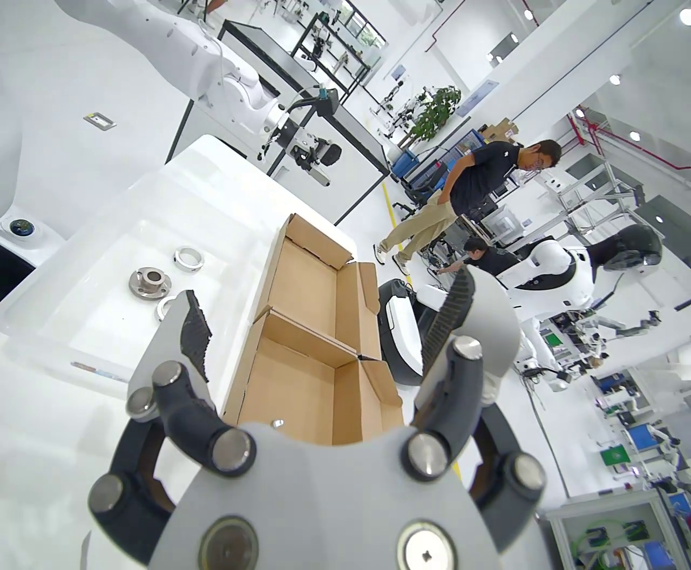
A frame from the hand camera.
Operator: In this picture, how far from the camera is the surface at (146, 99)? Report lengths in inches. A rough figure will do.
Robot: 70 in.
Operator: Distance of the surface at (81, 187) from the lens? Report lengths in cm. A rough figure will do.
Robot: 110 cm.
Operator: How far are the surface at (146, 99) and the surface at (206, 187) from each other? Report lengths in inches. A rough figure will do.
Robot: 72 in.
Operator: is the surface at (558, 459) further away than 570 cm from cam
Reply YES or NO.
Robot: NO.
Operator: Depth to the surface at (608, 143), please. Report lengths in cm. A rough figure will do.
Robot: 518 cm.
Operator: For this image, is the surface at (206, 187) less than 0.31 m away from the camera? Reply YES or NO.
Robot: NO.
